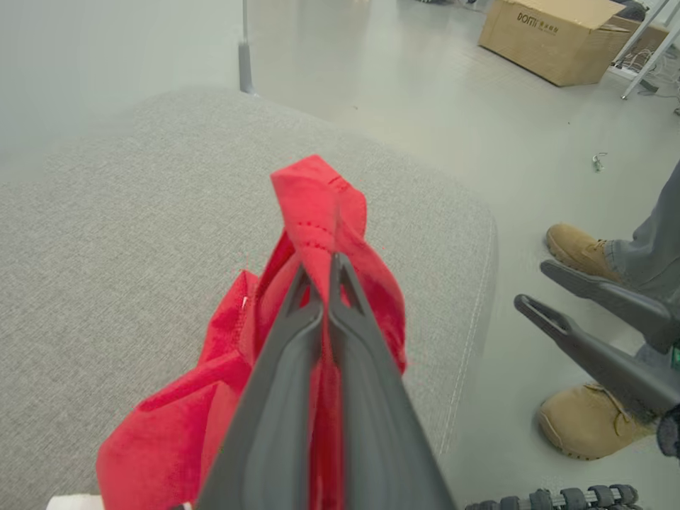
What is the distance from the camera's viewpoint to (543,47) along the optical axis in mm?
1731

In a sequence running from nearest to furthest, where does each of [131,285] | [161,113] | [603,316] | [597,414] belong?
1. [131,285]
2. [161,113]
3. [597,414]
4. [603,316]

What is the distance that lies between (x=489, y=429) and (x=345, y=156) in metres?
0.507

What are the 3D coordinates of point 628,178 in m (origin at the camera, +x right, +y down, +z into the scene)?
(1.022, -0.273, 1.258)

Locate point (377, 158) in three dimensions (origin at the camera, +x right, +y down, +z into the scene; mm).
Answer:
(48, -124, 442)

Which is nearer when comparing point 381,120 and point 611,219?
point 611,219

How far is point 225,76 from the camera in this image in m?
0.973

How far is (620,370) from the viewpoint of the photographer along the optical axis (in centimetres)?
17.0

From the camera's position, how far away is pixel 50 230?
0.264 m

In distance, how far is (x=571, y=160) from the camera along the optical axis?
1278mm

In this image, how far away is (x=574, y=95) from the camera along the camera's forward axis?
172.9cm

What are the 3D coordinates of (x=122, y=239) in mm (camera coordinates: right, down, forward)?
(-178, -12, 269)

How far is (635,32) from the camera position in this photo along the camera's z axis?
172.0 cm

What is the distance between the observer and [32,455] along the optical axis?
168 mm

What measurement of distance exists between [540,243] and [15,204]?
3.476 ft

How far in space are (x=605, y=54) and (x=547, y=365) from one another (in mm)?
1873

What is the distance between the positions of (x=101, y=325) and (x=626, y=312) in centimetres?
32.8

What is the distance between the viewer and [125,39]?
656 mm

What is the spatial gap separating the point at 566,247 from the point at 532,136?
2.227 ft

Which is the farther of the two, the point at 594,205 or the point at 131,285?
the point at 594,205

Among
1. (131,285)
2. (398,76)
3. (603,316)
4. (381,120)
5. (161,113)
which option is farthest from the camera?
(398,76)

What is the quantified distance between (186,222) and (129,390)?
0.147 meters

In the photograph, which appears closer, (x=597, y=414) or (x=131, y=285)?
(x=131, y=285)
